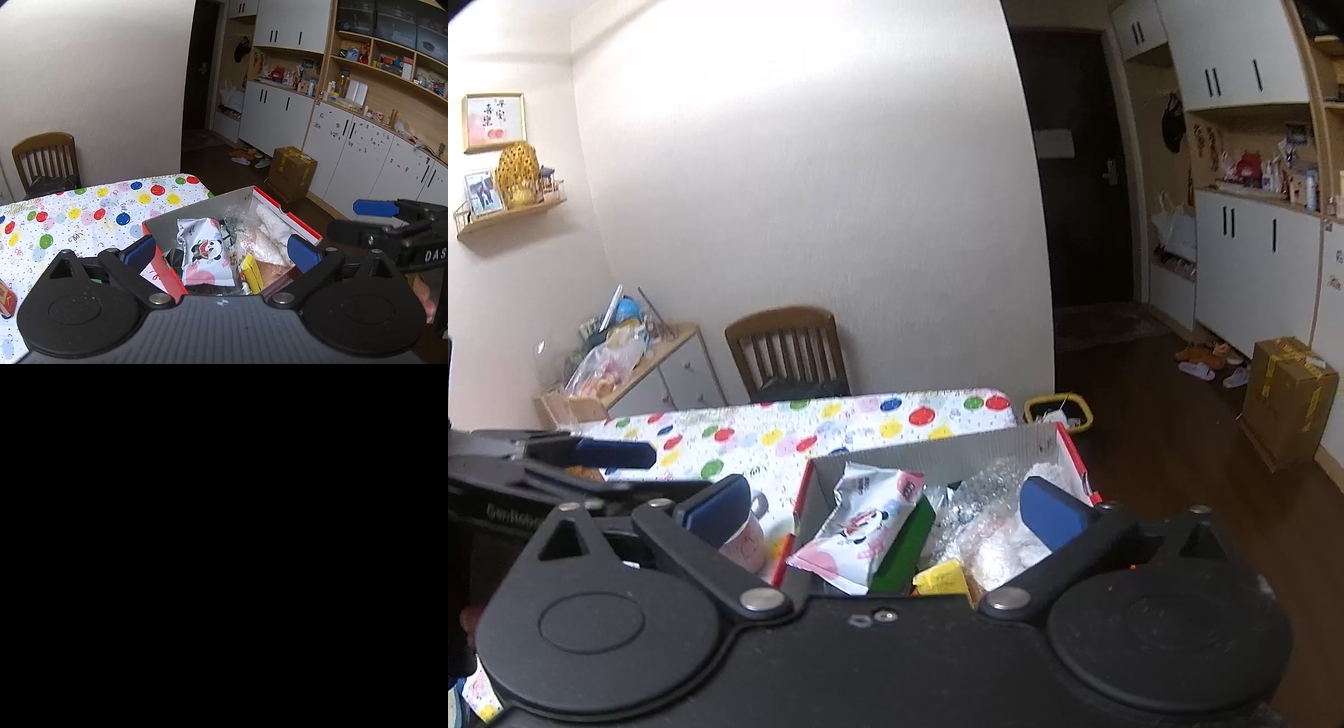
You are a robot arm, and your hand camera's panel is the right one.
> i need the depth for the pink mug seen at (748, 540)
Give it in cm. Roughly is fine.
Roughly 42 centimeters from the viewpoint.
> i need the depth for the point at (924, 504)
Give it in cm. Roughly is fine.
Roughly 38 centimeters from the viewpoint.
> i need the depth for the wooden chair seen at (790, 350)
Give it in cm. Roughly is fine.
Roughly 147 centimeters from the viewpoint.
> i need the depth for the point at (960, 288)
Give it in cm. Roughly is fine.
Roughly 133 centimeters from the viewpoint.
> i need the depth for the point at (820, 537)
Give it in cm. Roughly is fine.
Roughly 35 centimeters from the viewpoint.
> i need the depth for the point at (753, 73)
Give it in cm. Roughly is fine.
Roughly 103 centimeters from the viewpoint.
